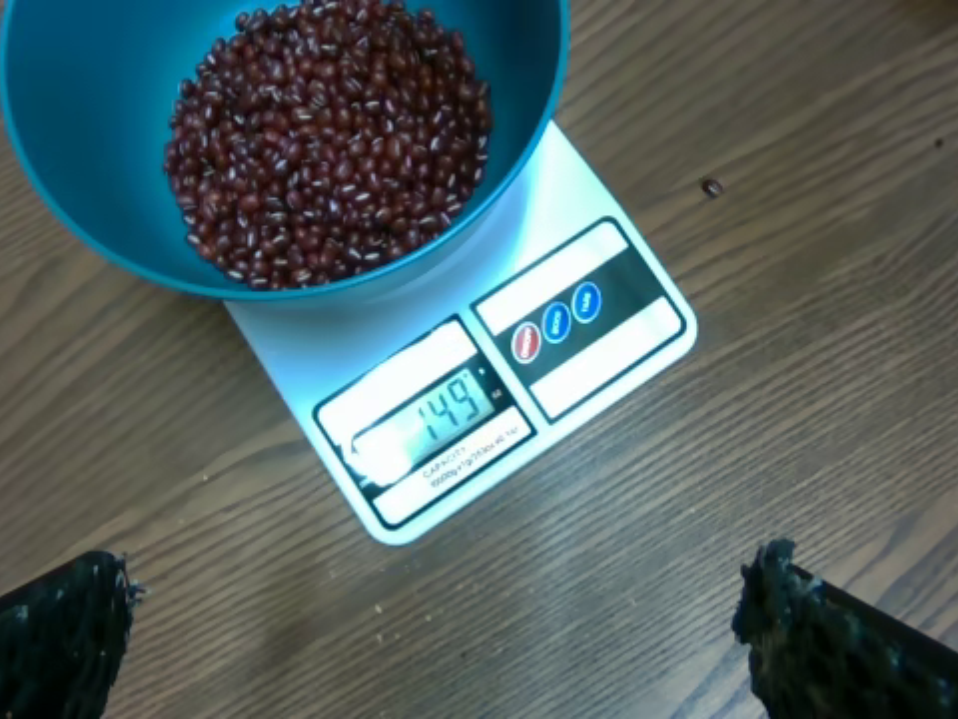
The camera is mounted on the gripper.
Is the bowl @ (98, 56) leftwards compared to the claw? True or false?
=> True
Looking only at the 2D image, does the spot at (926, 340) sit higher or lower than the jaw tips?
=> Higher
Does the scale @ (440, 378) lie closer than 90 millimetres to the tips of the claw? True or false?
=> False
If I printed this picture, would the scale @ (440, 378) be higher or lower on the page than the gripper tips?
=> Higher
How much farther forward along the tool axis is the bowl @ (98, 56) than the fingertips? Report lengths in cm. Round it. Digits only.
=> 17
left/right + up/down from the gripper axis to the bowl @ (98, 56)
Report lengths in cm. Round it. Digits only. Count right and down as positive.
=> -12, -7
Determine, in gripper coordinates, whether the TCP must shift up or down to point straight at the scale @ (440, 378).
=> down
